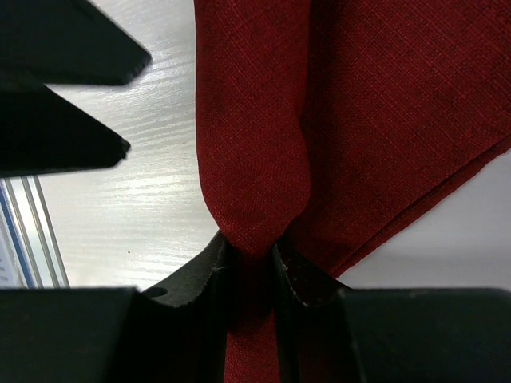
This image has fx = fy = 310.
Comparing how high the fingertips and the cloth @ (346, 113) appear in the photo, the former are lower.
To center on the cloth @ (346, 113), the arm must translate right.
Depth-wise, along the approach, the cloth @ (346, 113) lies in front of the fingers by 0.02 metres.
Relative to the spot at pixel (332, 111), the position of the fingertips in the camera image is lower.
